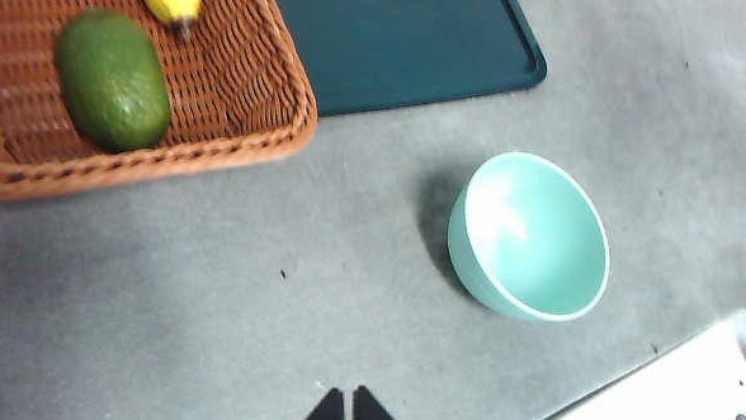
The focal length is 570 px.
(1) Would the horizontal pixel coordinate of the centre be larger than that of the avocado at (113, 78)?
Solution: Yes
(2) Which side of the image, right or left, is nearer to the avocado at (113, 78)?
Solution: Left
